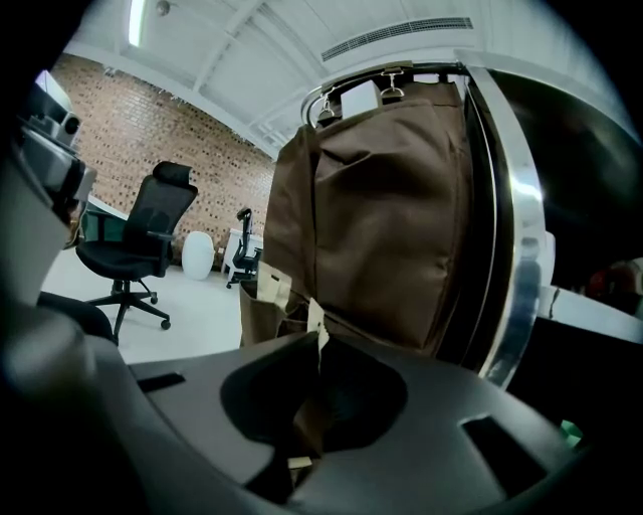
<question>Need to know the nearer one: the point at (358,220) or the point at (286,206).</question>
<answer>point at (358,220)</answer>
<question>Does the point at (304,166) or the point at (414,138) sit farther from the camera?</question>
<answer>point at (304,166)</answer>
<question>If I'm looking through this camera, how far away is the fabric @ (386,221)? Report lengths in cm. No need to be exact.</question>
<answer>10</answer>
